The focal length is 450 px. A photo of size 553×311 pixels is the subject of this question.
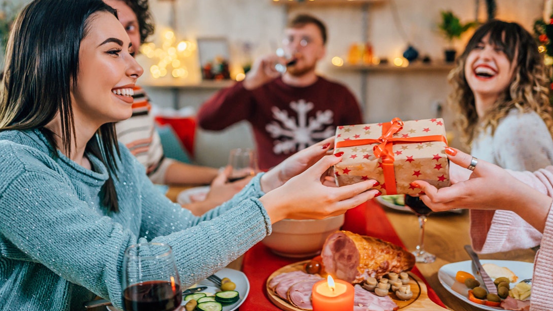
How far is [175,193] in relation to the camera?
6.86ft

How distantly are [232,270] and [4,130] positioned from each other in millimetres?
661

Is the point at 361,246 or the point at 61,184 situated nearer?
the point at 61,184

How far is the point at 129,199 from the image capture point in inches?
52.9

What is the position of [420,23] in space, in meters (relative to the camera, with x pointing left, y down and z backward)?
(-1.49, -1.36, -4.64)

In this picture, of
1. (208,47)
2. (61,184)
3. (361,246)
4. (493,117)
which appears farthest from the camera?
(208,47)

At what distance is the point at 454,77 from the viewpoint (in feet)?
6.88

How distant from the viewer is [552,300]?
3.27ft

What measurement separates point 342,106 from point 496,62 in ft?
4.73

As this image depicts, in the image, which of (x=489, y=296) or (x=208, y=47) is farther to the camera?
(x=208, y=47)

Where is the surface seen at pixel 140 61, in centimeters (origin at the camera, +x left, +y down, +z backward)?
(148, -102, -490)

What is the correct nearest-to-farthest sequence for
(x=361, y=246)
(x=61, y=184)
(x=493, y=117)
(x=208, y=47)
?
(x=61, y=184)
(x=361, y=246)
(x=493, y=117)
(x=208, y=47)

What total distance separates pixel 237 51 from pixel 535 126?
3.60 metres

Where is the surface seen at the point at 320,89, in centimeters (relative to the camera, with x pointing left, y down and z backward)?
(-32, -48, -322)

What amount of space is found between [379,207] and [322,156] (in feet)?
2.22

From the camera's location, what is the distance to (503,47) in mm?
1836

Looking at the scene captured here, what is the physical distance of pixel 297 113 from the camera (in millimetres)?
3121

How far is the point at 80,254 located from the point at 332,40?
419cm

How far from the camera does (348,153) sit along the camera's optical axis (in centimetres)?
103

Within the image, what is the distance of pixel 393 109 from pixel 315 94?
77.5 inches

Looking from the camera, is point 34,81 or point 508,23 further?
point 508,23

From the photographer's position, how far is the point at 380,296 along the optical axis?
3.55ft

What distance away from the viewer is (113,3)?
1864mm
